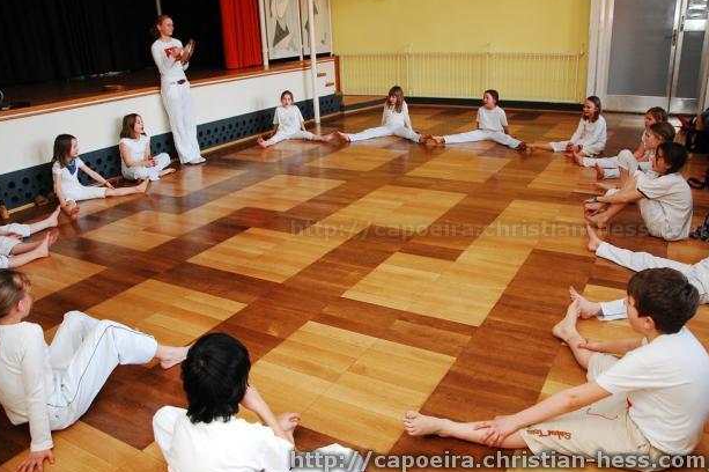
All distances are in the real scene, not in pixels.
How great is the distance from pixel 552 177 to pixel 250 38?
14.2ft

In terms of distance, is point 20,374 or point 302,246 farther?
point 302,246

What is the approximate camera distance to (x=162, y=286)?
3.35 metres

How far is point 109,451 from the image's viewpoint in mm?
2097

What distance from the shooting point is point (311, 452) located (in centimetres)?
190

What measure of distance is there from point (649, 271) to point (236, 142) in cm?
582

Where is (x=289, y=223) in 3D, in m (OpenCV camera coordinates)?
(-0.46, -0.09, 4.23)

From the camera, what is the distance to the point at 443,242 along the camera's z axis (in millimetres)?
3765

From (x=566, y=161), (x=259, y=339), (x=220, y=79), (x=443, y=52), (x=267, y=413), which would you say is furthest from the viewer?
(x=443, y=52)

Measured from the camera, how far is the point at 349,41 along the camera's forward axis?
9514 millimetres

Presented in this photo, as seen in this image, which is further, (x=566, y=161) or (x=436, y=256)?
(x=566, y=161)

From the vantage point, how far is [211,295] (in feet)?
10.5

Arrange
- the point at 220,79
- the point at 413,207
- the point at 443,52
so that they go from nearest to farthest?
the point at 413,207 < the point at 220,79 < the point at 443,52

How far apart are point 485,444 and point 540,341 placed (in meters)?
0.74

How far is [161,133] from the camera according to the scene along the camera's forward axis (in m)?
6.10

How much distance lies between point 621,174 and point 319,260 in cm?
243

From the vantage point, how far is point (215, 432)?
152 cm

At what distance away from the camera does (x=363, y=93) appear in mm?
9666

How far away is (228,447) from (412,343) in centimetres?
127

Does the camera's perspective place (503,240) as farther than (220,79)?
No

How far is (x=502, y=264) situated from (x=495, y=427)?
156 cm

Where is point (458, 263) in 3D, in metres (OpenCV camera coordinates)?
(0.60, 0.16, 3.45)

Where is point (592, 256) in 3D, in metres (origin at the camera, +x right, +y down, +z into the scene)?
(1.39, 0.12, 3.45)
